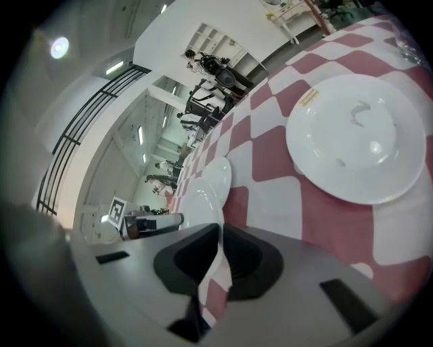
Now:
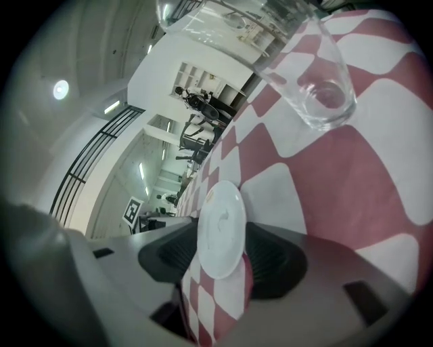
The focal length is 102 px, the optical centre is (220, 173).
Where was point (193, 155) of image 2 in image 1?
[199, 121]
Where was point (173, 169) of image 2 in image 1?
[173, 138]
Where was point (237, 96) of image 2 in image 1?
[256, 68]
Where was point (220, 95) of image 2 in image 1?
[238, 63]
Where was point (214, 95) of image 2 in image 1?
[232, 62]
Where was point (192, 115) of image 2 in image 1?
[203, 80]
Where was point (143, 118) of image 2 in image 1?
[148, 78]
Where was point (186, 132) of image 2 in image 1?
[194, 96]
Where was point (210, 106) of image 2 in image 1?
[227, 71]
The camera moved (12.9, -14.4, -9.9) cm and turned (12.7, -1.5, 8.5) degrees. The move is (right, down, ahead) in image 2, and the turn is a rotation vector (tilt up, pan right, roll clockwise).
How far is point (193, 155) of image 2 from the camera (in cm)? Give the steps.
Same point in image 1: (199, 121)
Lens distortion: small
With the camera's turn undone = (199, 121) rotated by (-12.7, 1.5, -8.5) degrees = (198, 150)
Disparity in x = 198 - 193 = 5 px, too small to triangulate
Depth by eye ≈ 219.3 cm
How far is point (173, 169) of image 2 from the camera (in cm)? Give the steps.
Same point in image 1: (173, 138)
Lens distortion: small
With the camera's turn undone = (173, 138) rotated by (-12.7, 1.5, -8.5) degrees = (175, 169)
Disparity in x = 175 - 173 = 2 px, too small to triangulate
Depth by eye ≈ 557.3 cm
